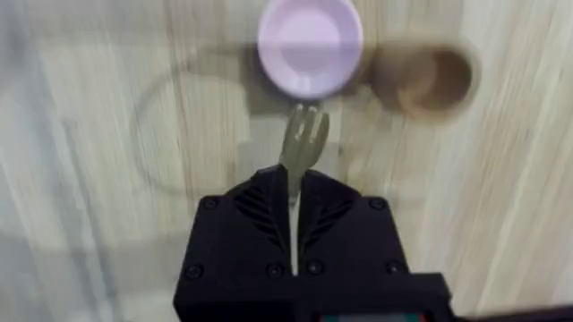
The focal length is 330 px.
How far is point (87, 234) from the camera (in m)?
0.303
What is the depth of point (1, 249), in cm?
30.1
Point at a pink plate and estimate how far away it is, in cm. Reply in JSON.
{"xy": [311, 39], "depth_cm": 25.3}
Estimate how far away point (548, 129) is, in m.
0.304
